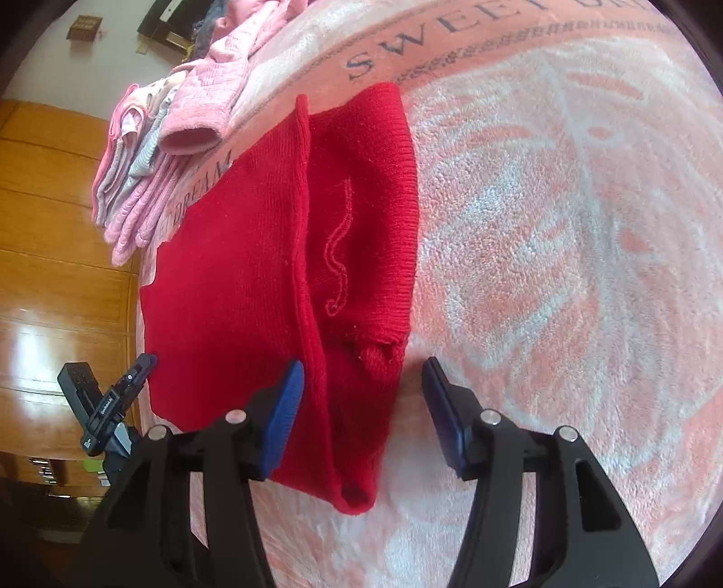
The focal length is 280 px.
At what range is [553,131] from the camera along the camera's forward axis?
8.9 centimetres

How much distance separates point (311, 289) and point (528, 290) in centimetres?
9.8

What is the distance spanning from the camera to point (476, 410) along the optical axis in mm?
81

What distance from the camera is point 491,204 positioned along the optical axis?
0.11 meters

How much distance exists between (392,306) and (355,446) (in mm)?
72

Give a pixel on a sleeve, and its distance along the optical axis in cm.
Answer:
[361, 216], 12.9 cm

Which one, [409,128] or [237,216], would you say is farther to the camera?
[237,216]

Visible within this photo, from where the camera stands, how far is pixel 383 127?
12.2cm

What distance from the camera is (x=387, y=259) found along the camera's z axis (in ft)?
0.39

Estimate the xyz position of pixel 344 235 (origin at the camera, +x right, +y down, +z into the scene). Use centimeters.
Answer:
(-0.9, -3.0, 13.2)

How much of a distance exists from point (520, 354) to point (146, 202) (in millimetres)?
634

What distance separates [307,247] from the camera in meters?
0.14

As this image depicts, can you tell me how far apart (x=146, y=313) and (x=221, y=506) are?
43.3 centimetres

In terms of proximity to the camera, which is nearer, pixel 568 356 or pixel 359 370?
pixel 568 356

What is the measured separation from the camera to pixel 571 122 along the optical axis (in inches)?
3.25

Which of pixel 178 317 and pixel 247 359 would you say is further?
pixel 178 317

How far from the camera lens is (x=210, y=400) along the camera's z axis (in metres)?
0.19

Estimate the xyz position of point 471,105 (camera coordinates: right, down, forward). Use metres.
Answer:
(0.057, -0.102, 0.114)
